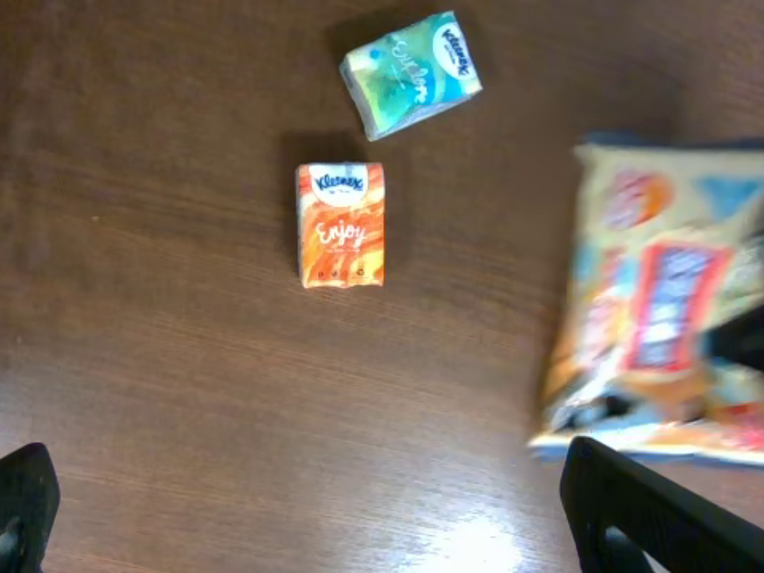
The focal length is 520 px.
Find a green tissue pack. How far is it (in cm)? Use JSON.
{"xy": [413, 72], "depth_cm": 30.7}
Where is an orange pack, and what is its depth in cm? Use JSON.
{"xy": [341, 226], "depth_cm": 31.0}
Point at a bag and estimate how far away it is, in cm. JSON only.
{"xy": [664, 319], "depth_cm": 36.6}
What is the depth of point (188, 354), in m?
0.336
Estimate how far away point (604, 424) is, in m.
0.372
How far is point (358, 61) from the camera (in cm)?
30.6
